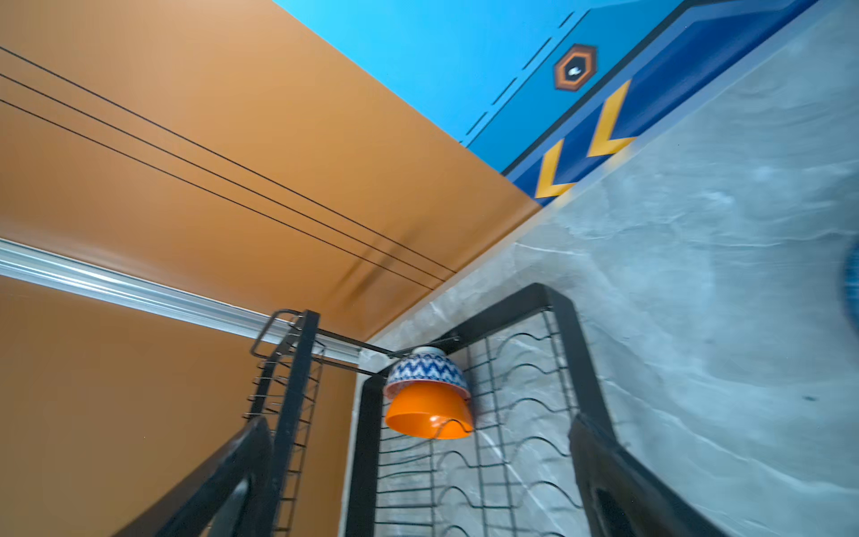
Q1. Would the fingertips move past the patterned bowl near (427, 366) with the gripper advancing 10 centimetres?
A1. No

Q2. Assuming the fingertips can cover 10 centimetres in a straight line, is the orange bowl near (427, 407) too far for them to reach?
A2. Yes

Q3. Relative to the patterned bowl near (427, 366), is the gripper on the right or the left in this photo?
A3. Left

